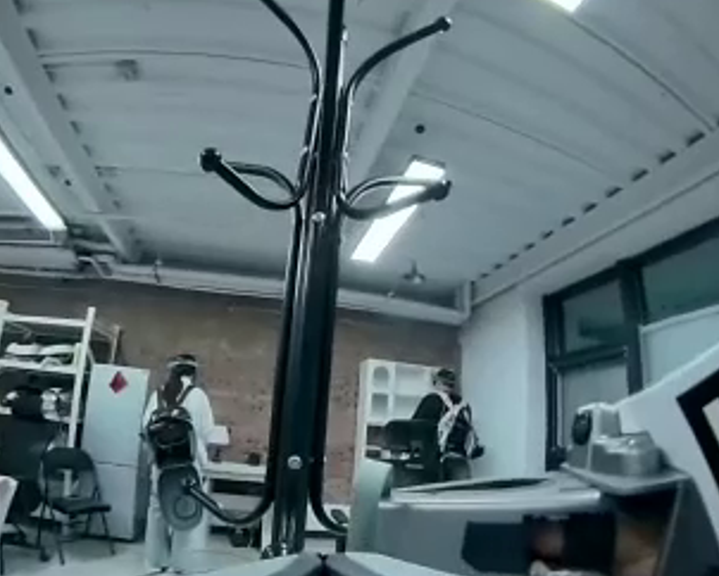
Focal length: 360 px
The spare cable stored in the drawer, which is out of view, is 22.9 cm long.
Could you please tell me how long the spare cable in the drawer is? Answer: The spare cable is 22.9 cm long.
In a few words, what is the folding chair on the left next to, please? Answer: A pale fridge-like cabinet
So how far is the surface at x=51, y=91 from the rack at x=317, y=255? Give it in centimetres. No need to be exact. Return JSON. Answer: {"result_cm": 248}
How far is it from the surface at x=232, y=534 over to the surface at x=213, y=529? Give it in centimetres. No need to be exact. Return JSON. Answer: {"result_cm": 29}
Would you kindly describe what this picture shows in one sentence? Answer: The picture shows an indoor room with a coat stand in the foreground, two people wearing backpacks in the background, shelves, a brick wall and ceiling lights.
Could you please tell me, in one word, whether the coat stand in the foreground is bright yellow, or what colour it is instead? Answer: Black
